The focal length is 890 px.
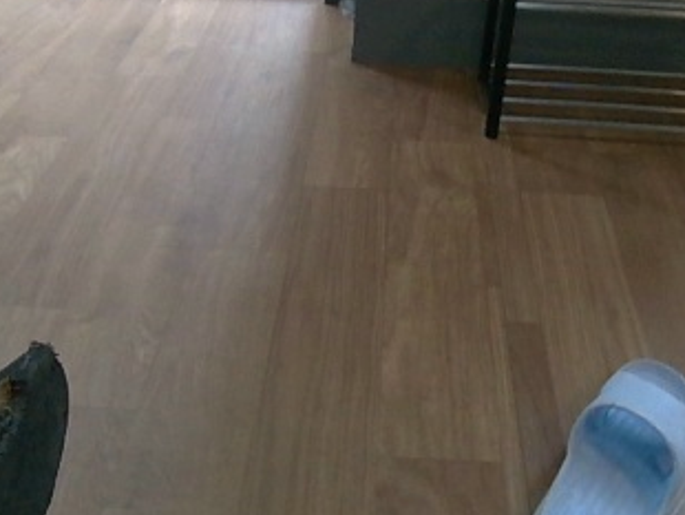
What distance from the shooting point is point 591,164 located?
1.092 metres

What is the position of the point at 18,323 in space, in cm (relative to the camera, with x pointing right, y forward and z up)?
(-30.7, 84.1, -6.2)

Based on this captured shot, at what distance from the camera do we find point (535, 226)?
97.7 cm

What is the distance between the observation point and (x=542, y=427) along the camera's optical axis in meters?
0.756

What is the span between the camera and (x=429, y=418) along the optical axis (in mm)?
765

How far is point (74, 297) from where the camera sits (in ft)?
2.868

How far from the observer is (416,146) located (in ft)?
3.668

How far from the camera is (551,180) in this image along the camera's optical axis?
106.0cm

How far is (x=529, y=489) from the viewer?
70.9cm

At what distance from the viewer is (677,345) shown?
2.726 feet
